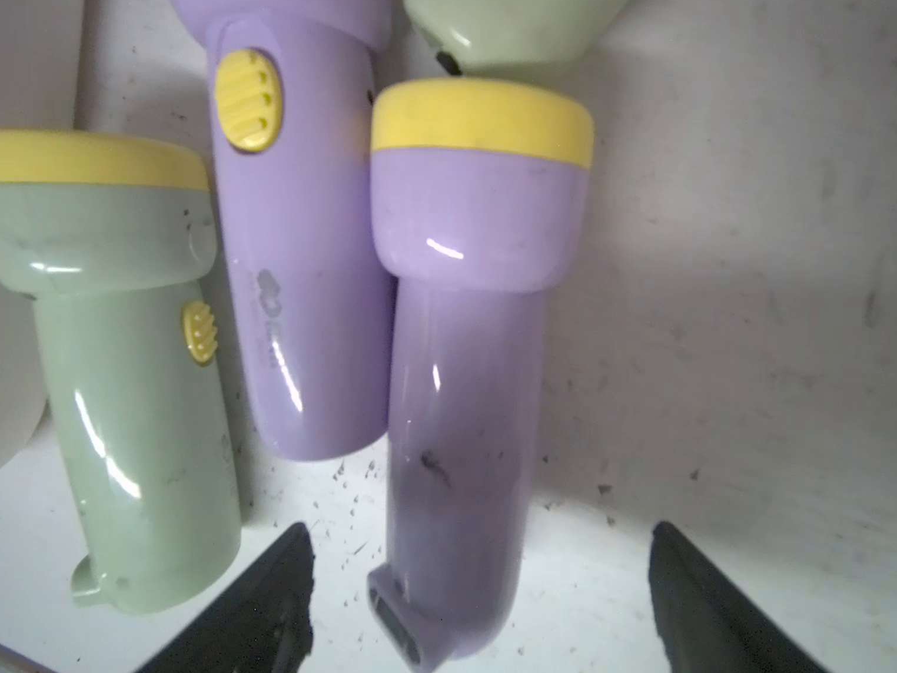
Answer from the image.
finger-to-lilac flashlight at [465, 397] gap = 3.7 cm
